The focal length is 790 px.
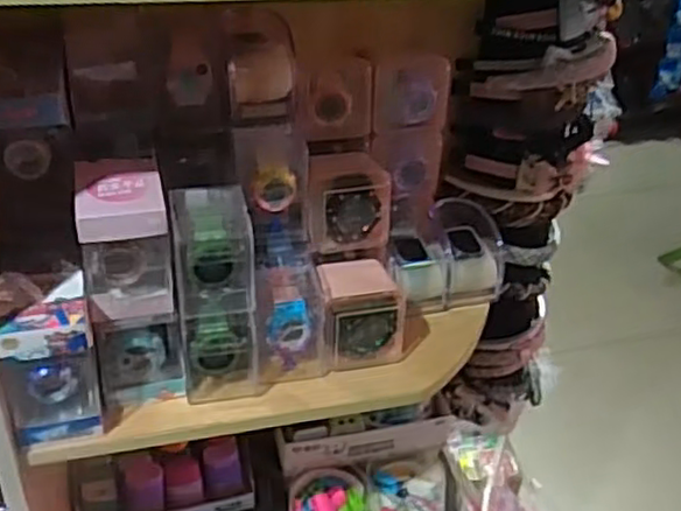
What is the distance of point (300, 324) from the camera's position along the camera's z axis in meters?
0.690

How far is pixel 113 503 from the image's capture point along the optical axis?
2.996ft

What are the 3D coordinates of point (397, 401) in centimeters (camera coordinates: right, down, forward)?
(5.1, 13.3, 71.2)

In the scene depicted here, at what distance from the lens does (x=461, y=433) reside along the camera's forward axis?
1792mm

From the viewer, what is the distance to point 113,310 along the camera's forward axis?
0.616 m

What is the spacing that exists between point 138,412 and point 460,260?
34.0cm

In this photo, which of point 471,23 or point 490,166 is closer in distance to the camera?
point 471,23

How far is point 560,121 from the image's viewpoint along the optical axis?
83.0cm

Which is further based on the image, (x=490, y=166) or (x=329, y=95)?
(x=490, y=166)

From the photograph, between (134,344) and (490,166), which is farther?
(490,166)

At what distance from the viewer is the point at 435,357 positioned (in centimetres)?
75.0

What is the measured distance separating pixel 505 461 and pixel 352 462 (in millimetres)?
890

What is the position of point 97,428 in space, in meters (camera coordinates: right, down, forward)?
(-0.196, 0.140, 0.634)

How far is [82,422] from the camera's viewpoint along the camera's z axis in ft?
2.061

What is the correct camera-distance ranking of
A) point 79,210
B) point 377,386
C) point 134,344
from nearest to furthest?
point 79,210 < point 134,344 < point 377,386

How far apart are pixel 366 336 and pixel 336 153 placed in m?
0.186

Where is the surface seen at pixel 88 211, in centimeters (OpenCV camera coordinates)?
(-18.3, -3.2, 57.1)

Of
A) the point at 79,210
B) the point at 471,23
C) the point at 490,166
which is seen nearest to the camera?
the point at 79,210

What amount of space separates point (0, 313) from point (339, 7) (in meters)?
0.420

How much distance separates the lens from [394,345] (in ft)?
2.377

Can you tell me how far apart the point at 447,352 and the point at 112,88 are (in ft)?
1.280

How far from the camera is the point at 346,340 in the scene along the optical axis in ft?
2.285

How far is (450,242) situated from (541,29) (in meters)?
0.232
